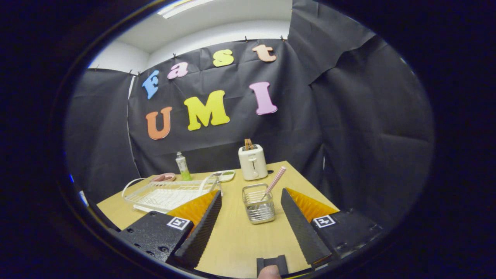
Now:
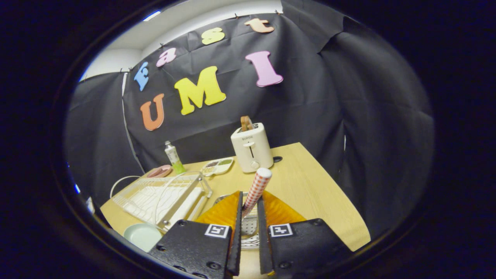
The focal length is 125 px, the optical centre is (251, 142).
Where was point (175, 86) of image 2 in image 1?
[184, 102]
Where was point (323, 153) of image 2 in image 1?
[305, 169]
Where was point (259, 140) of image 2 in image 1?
[259, 157]
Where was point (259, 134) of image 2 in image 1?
[259, 153]
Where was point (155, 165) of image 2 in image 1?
[154, 171]
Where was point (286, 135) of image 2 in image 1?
[276, 154]
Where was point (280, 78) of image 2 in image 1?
[275, 108]
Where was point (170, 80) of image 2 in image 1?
[180, 95]
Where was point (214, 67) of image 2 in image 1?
[222, 91]
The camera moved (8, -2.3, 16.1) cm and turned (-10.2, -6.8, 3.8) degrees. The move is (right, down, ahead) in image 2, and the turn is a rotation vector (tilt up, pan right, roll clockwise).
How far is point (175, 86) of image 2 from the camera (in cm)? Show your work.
Same point in image 1: (184, 102)
Lens distortion: too large to triangulate
Depth ≈ 67.0 cm
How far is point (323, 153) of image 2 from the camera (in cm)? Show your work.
Same point in image 1: (305, 169)
Lens distortion: too large to triangulate
Depth ≈ 71.2 cm
